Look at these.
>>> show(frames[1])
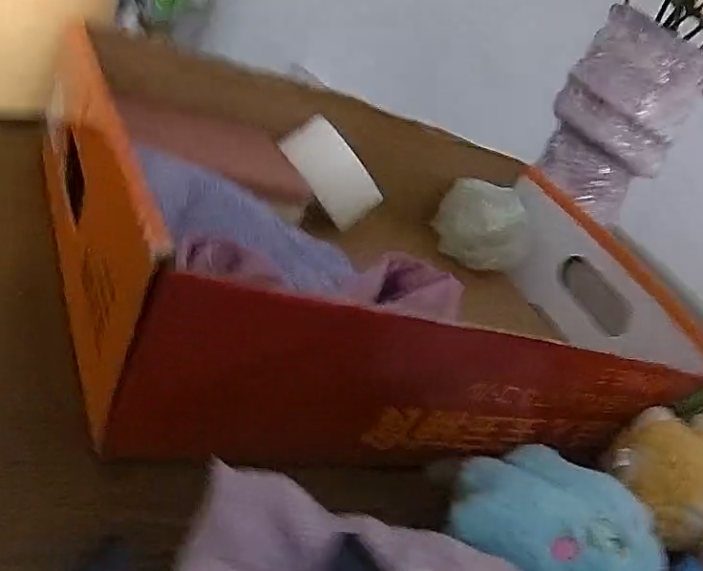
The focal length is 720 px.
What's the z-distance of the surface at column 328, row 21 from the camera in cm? 154.0
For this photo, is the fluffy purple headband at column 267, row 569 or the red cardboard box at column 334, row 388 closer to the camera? fluffy purple headband
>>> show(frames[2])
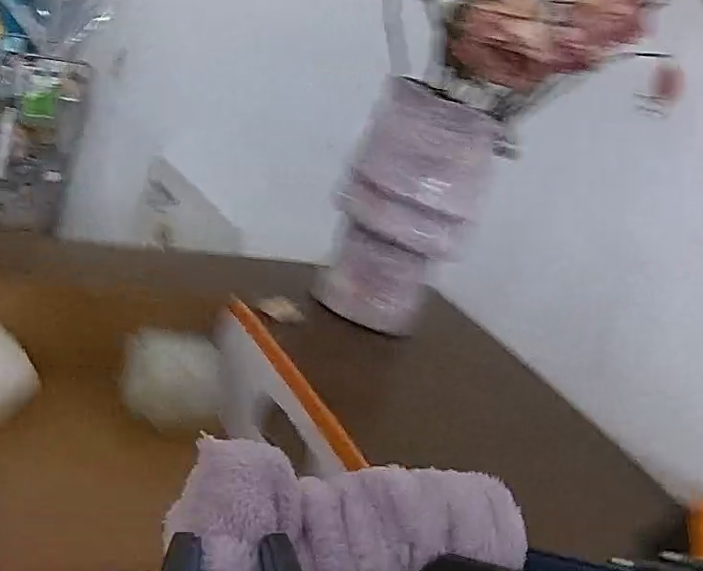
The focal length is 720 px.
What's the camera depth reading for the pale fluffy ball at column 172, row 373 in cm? 42.3
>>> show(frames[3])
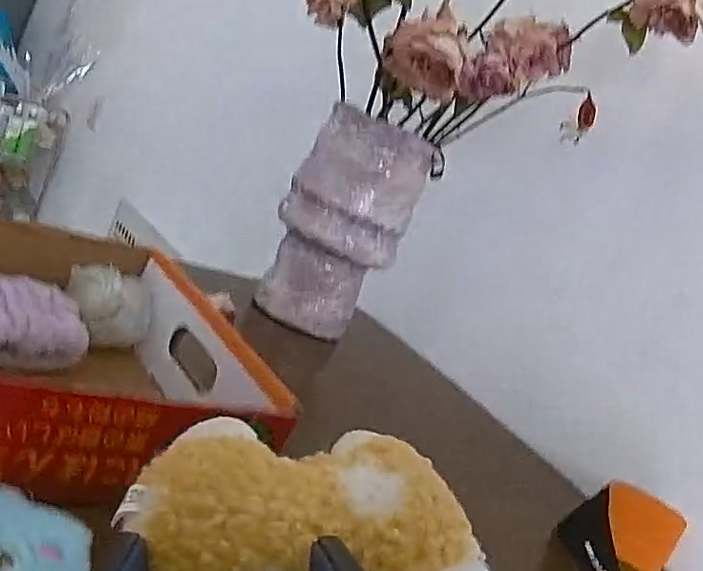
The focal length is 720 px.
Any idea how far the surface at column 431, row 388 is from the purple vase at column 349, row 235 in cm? 20.3
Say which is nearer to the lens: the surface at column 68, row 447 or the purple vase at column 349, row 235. surface at column 68, row 447
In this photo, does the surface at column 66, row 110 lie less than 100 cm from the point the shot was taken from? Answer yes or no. No
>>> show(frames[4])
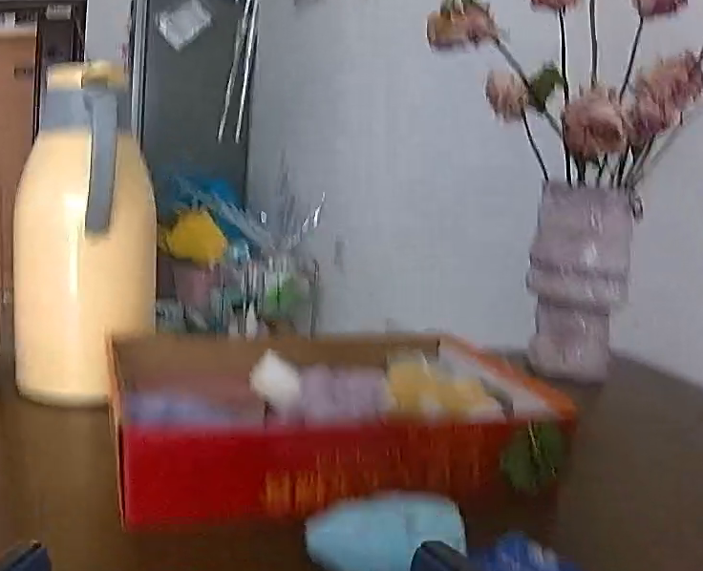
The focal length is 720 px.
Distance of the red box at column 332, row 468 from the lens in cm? 44.2
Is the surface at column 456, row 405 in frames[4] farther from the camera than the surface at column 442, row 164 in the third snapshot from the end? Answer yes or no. No
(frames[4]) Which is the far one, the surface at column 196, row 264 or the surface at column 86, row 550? surface at column 196, row 264
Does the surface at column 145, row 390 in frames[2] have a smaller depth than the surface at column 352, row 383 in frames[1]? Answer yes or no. No
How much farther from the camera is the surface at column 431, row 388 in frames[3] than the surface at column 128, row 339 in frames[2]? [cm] 35.5
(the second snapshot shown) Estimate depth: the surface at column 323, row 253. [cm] 117.4
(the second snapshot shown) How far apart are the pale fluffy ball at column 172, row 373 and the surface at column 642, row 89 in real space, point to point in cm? 60.3
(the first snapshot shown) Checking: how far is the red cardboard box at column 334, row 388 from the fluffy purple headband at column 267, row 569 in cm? 8.3
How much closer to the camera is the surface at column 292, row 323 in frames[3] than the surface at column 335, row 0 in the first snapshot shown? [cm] 76.1
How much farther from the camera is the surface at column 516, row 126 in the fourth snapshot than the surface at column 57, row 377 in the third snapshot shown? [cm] 96.2
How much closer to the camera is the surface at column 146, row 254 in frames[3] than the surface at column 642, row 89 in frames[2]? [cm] 19.4
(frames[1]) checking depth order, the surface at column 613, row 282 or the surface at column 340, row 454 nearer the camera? surface at column 340, row 454
